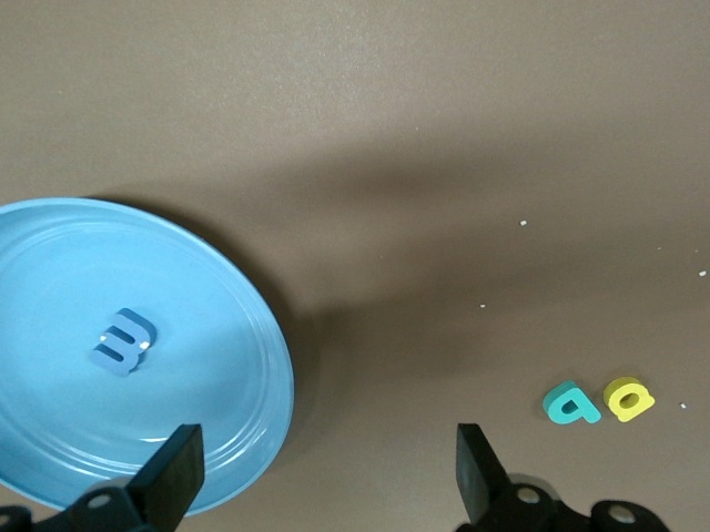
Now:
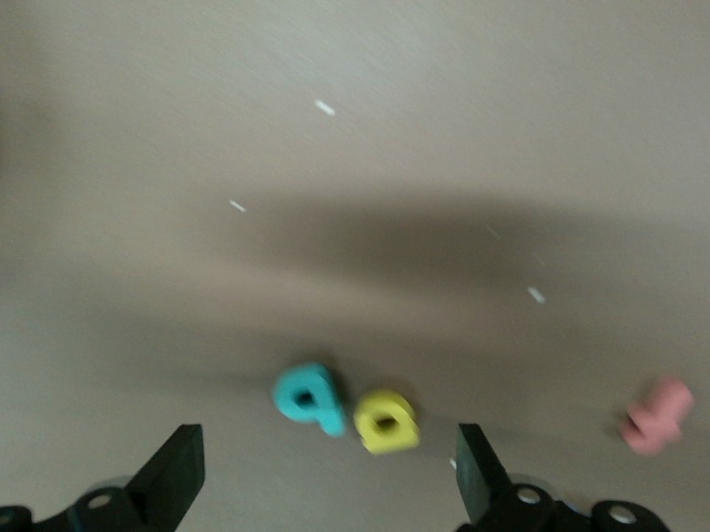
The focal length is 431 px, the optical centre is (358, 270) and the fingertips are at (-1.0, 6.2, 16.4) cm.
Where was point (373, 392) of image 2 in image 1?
[611, 382]
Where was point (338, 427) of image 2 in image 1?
[597, 414]
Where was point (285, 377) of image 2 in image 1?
[552, 399]
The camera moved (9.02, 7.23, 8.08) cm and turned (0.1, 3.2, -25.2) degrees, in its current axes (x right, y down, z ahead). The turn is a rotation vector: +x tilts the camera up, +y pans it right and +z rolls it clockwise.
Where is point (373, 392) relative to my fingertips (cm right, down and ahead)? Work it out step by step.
Match in image 1: (611, 382)
Lens distortion: small
Corrected for the turn = (611, 382) rotated by (-0.1, -3.2, 25.2) degrees = (511, 469)
Parallax in x = 511 - 373 = 138 px
Pixels from centre = 511 - 358 = 153 px
Depth = (focal length · move right - pixels from centre · move ahead) / parallax = (431 · 9.02 - 153 · 8.08) / 138 = (3887.62 - 1236.24) / 138 = 2651.38 / 138 = 19.2 cm
Right of the camera = (x - centre x) · depth / focal length = (373 - 358) · 19.2 / 431 = 0.7 cm
Down from the camera = (y - centre y) · depth / focal length = (392 - 270) · 19.2 / 431 = 5.4 cm
Offset = (right, down, depth) - fingertips = (0.7, 5.4, 19.2) - (-1.0, 6.2, 16.4) = (1.7, -0.8, 2.8) cm
Is that point where the fingertips would close? no
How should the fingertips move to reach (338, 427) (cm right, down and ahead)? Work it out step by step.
Match in image 1: (597, 414)
Lens distortion: small
Corrected for the turn = (597, 414) rotated by (-0.1, -3.2, 25.2) degrees = (486, 492)
Parallax in x = 486 - 338 = 148 px
Pixels from centre = 486 - 358 = 128 px
Depth = (focal length · move right - pixels from centre · move ahead) / parallax = (431 · 9.02 - 128 · 8.08) / 148 = (3887.62 - 1034.24) / 148 = 2853.38 / 148 = 19.3 cm
Right of the camera = (x - centre x) · depth / focal length = (338 - 358) · 19.3 / 431 = -0.9 cm
Down from the camera = (y - centre y) · depth / focal length = (427 - 270) · 19.3 / 431 = 7.0 cm
Offset = (right, down, depth) - fingertips = (-0.9, 7.0, 19.3) - (-1.0, 6.2, 16.4) = (0.1, 0.8, 2.9) cm
Is that point where the fingertips would close? no
